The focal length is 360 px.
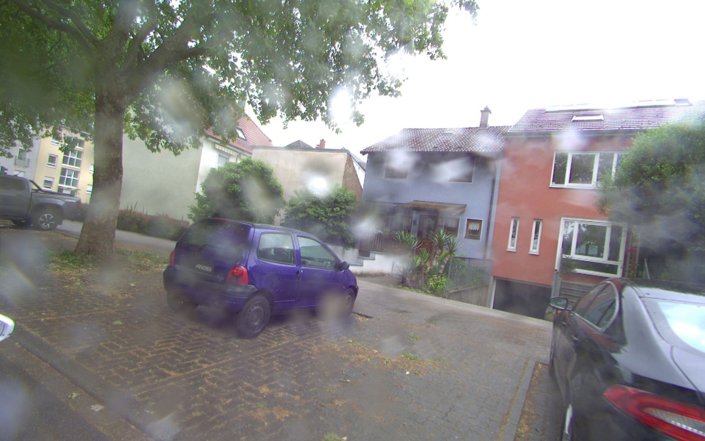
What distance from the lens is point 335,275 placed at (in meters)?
6.16

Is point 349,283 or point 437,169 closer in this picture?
point 349,283

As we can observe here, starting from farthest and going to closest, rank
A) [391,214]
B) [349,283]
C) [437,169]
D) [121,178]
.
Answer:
[391,214] > [437,169] > [121,178] > [349,283]

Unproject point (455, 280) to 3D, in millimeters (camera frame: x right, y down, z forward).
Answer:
(3106, 1463, 11089)

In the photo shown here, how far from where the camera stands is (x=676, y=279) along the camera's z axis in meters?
11.0

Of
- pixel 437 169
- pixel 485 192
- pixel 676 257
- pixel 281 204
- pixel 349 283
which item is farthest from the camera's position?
pixel 281 204

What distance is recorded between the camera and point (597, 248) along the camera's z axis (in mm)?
14059

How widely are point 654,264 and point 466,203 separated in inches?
288

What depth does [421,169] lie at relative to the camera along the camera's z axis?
18.2 metres

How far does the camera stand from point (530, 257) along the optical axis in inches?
602

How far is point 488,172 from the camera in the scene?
16.5 meters

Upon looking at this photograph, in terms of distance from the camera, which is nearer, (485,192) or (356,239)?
(485,192)

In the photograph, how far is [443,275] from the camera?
1259 centimetres

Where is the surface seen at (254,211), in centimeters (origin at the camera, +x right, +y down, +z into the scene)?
(-488, -91, 1772)

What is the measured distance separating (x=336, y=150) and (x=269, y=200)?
18.4 feet

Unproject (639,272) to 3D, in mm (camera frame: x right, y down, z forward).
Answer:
(8995, 1282, 11438)

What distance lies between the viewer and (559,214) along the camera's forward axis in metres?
14.9

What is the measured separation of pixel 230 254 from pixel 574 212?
14552mm

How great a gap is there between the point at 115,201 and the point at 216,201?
992cm

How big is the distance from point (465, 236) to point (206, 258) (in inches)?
553

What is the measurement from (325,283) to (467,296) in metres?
7.59

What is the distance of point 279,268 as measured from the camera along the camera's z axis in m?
4.93

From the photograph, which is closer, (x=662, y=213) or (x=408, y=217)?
(x=662, y=213)
